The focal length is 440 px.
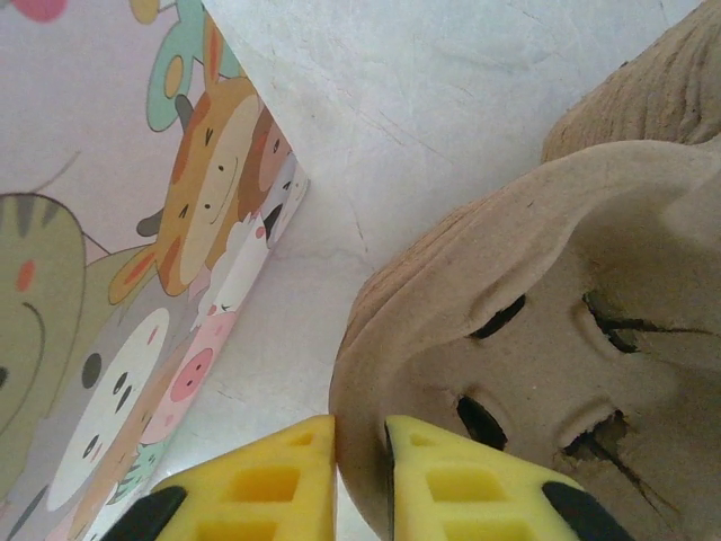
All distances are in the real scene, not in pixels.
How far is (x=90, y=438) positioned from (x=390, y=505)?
71 mm

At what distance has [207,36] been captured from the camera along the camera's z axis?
0.08 metres

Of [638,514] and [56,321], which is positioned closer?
[56,321]

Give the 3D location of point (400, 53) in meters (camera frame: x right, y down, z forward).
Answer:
(0.024, -0.118, 0.239)

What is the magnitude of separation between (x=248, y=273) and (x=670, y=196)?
6.34 inches

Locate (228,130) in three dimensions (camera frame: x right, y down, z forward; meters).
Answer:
(-0.030, -0.034, 0.106)

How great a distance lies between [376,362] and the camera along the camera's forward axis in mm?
88

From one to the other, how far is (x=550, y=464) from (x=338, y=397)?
0.275 ft

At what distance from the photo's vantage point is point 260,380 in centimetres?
23.9

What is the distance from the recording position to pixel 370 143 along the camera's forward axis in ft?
0.78

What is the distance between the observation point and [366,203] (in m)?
0.24

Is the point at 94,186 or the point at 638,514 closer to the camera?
the point at 94,186

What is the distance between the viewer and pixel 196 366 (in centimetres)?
20.1

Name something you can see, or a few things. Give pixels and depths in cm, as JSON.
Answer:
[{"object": "printed bag", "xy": [101, 282], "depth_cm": 7.5}, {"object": "carrier", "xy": [530, 326], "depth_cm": 13.4}]

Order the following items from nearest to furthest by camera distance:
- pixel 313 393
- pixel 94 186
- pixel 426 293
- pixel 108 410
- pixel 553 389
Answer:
pixel 94 186 → pixel 426 293 → pixel 108 410 → pixel 553 389 → pixel 313 393

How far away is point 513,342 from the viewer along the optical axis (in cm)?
13.4

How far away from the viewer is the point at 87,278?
71 mm

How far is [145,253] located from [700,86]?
13.5 centimetres
